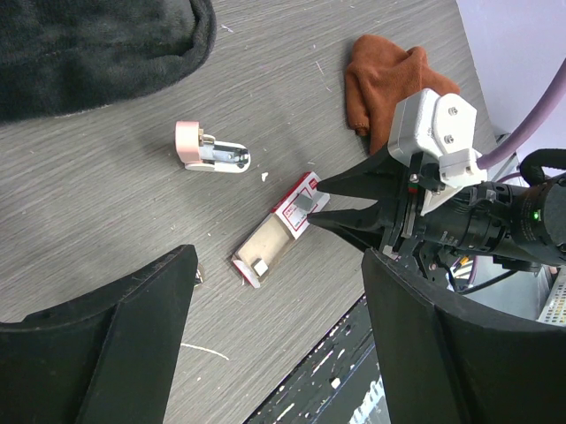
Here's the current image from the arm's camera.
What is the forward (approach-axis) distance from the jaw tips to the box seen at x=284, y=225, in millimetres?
137mm
